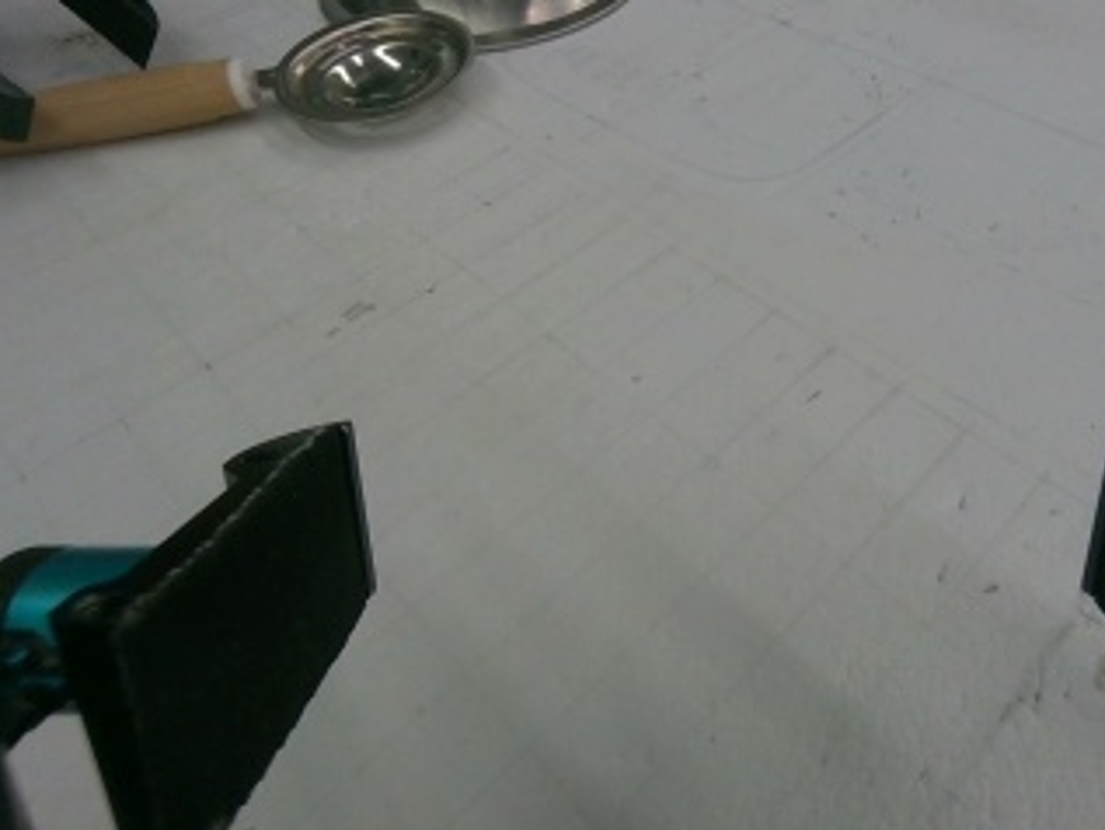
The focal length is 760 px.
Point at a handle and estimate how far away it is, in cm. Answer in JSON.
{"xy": [130, 106], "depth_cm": 26.1}
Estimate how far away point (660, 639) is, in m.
0.15
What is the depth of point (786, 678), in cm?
14.5
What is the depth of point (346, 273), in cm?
22.2
